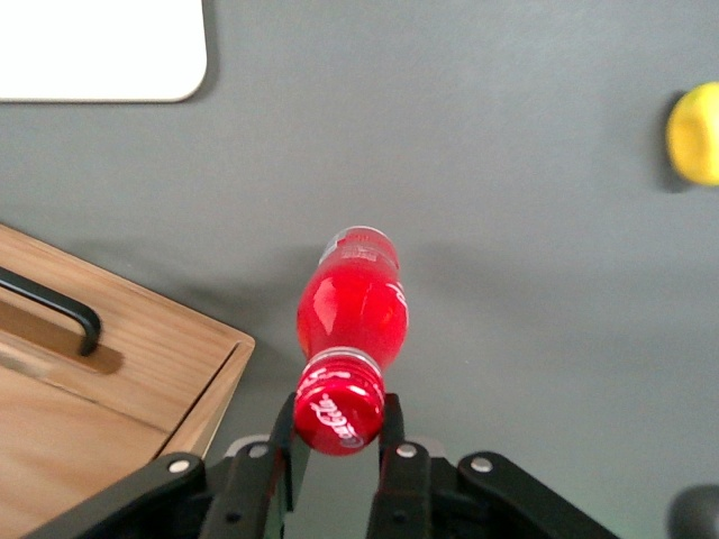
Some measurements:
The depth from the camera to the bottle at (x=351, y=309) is 0.178 metres.
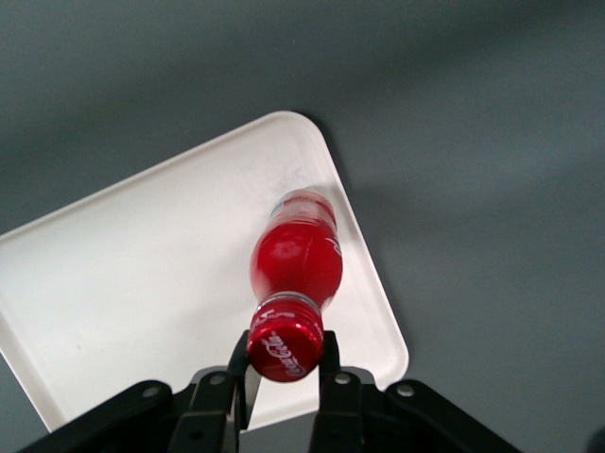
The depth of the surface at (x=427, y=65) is 0.280 metres.
